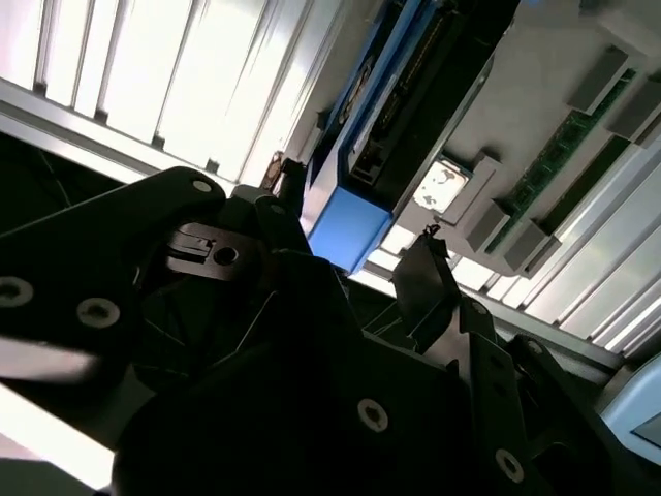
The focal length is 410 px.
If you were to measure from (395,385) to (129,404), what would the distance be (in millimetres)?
43

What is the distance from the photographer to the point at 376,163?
5.12 inches

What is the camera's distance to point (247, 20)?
0.805 feet

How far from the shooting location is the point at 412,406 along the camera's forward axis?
0.08 m

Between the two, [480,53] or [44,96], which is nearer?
[480,53]

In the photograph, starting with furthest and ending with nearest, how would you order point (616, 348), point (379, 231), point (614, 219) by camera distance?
point (616, 348), point (614, 219), point (379, 231)

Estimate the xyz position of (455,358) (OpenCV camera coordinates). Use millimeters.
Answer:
(30, 27, 97)

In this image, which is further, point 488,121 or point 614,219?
point 614,219

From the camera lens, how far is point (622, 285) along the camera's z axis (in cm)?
34.0

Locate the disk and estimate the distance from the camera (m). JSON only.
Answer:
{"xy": [377, 103], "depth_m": 0.137}

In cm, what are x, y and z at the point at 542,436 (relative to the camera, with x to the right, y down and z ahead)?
(4.9, 4.4, 9.3)

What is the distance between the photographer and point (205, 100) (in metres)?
0.27

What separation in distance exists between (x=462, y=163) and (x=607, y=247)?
14.9 centimetres

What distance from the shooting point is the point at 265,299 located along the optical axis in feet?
0.32

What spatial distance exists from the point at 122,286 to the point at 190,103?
234mm

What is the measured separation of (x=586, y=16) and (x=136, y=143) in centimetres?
26.5

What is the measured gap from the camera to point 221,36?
250mm

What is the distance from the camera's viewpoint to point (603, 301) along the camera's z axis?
0.35m
